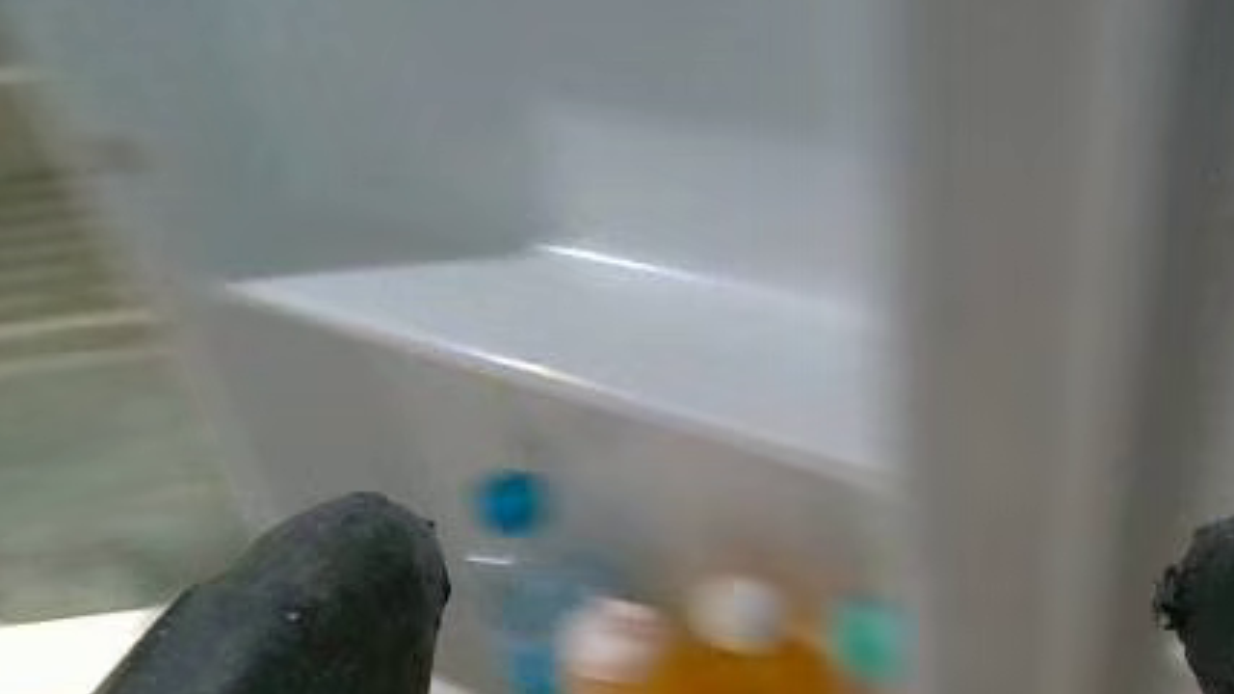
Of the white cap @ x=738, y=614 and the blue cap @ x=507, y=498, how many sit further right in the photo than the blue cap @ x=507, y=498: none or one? One
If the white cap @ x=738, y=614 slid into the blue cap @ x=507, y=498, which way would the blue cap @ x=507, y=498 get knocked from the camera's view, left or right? Left
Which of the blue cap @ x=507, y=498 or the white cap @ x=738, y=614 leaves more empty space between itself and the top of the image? The white cap
